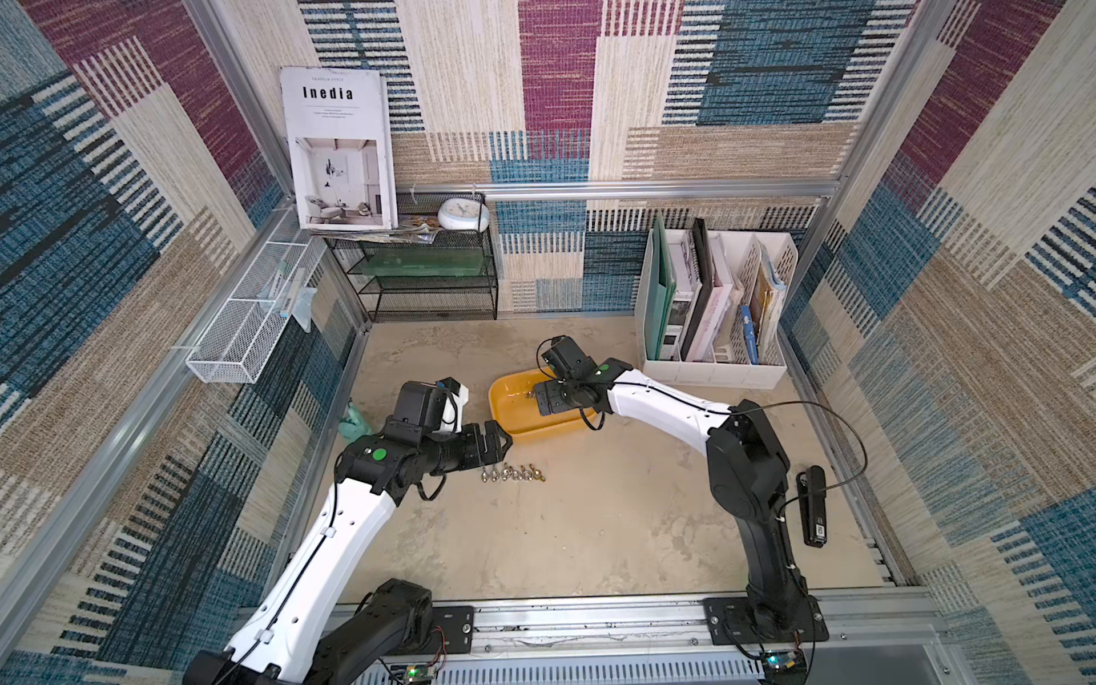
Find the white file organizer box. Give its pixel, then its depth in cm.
(719, 303), 95.8 cm
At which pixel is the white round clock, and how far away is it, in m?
(454, 212), 0.918 m
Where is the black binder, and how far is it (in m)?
(698, 226), 0.972 m
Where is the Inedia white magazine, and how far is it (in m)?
(345, 177), 0.800 m
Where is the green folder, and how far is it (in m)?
(661, 295), 0.856 m
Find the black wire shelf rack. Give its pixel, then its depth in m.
(392, 270), 0.951 m
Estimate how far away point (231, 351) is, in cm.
70.9
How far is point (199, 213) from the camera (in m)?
0.702
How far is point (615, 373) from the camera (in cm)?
69.2
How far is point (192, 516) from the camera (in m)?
0.681
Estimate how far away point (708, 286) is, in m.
0.850
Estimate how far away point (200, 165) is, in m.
0.704
